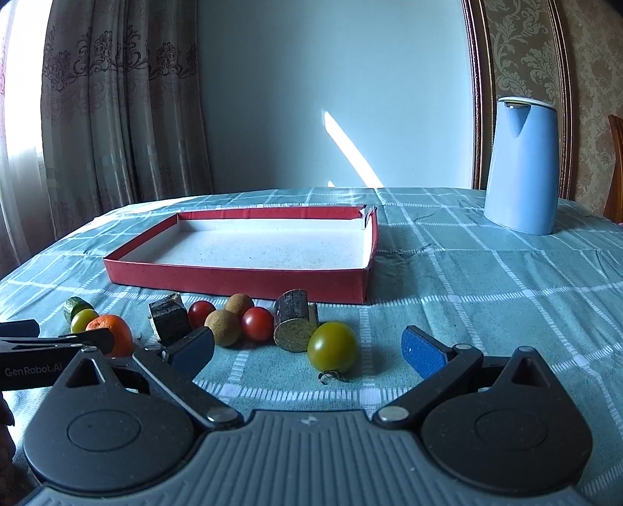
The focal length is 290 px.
How far does the surface at column 411, row 176 lie from the point of view of this shot?
1.065 meters.
How far does the camera sit from the surface at column 94, row 188?
0.824 meters.
Tell me the distance between the camera and the surface at column 519, row 200.
0.385 meters.
What's the distance between the surface at column 360, row 326 and the surface at column 519, row 200?
0.378 meters.
The surface at column 360, row 326 vs the surface at column 310, row 218: is the first one farther from the camera?
Nope.
For this photo, is the surface at column 267, row 100 or the surface at column 324, row 15 closer to the camera?
The surface at column 324, row 15.
What's the length of the vector from the surface at column 310, row 218 to the surface at column 411, row 176?
0.802 meters.
